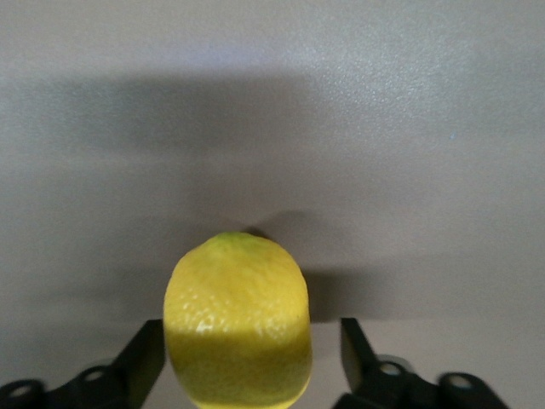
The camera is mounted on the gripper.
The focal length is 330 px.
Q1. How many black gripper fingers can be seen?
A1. Two.

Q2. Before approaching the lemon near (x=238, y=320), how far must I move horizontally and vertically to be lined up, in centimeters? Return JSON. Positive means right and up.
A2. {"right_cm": -0.3, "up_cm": 2.3}

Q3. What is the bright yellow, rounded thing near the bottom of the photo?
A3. It is a lemon.

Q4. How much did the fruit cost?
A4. Can't tell from the photo.

